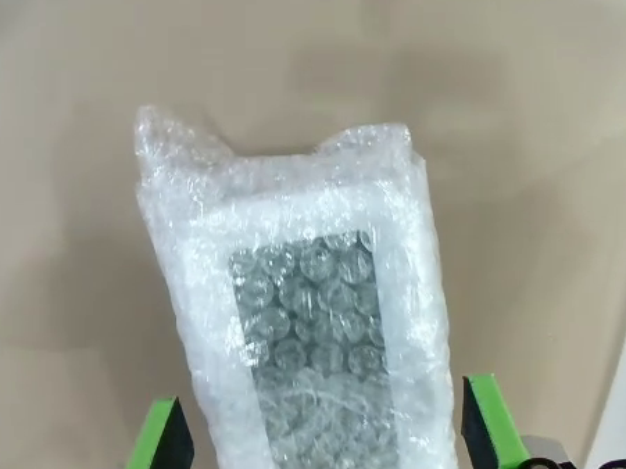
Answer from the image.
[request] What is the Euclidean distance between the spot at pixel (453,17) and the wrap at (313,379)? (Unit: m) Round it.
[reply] Approximately 0.15 m.
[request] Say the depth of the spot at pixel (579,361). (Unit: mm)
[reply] That's 205 mm.
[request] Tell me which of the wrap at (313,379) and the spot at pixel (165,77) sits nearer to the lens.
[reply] That would be the wrap at (313,379).
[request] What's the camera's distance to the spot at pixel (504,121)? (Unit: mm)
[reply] Depth: 189 mm.
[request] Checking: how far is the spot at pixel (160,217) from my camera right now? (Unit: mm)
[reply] Close to 138 mm.
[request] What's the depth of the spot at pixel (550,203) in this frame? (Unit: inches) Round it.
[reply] Close to 8 in.
